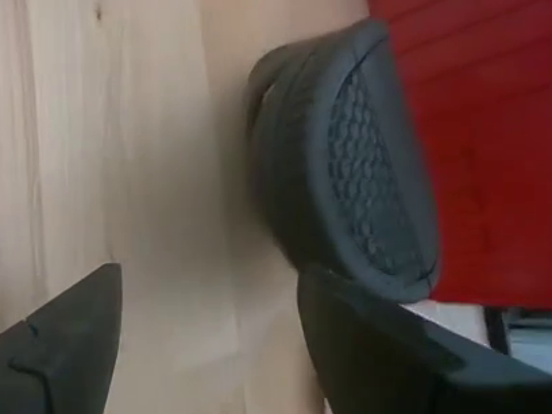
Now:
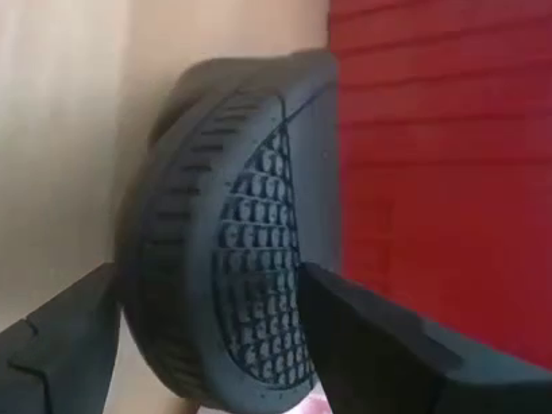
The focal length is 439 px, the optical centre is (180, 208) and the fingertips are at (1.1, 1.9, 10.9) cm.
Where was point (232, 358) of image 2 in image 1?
[357, 245]
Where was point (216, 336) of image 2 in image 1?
[342, 224]
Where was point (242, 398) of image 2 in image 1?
[369, 280]
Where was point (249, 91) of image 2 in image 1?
[320, 51]
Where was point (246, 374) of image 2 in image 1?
[370, 262]
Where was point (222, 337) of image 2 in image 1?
[347, 226]
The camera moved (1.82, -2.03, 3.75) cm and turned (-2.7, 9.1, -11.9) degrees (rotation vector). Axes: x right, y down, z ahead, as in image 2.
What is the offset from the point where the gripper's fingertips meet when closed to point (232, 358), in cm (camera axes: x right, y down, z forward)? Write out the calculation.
Match in image 1: (357, 245)
Lens distortion: small
With the camera's turn undone = (357, 245) rotated by (2.7, -9.1, 11.9) degrees = (272, 250)
Disparity in y = 250 - 358 = -108 px
Pixels from centre = 250 - 208 = 42 px
Depth = (focal length * move down - pixels from centre * move ahead) / disparity = (439 * (-2.03) - 42 * 3.75) / (-108) = (-891.17 - 157.5) / (-108) = -1048.67 / (-108) = 9.7 cm
Right of the camera = (x - centre x) * depth / focal length = (232 - 180) * 9.7 / 439 = 1.1 cm
Down from the camera = (y - centre y) * depth / focal length = (358 - 208) * 9.7 / 439 = 3.3 cm
Offset = (right, down, depth) - fingertips = (1.1, 3.3, 9.7) - (1.1, 1.9, 10.9) = (0.0, 1.4, -1.2) cm
If I closed now, would that point be between the fingertips? yes
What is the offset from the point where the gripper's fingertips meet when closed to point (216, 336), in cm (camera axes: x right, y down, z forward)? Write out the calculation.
Match in image 1: (342, 224)
Lens distortion: small
With the camera's turn undone = (342, 224) rotated by (2.7, -9.1, 11.9) degrees = (262, 228)
Disparity in y = 228 - 336 = -108 px
Pixels from centre = 228 - 208 = 20 px
Depth = (focal length * move down - pixels from centre * move ahead) / disparity = (439 * (-2.03) - 20 * 3.75) / (-108) = (-891.17 - 75) / (-108) = -966.17 / (-108) = 8.9 cm
Right of the camera = (x - centre x) * depth / focal length = (216 - 180) * 8.9 / 439 = 0.7 cm
Down from the camera = (y - centre y) * depth / focal length = (336 - 208) * 8.9 / 439 = 2.6 cm
Offset = (right, down, depth) - fingertips = (0.7, 2.6, 8.9) - (1.1, 1.9, 10.9) = (-0.4, 0.7, -2.0) cm
If I closed now, would that point be between the fingertips? yes
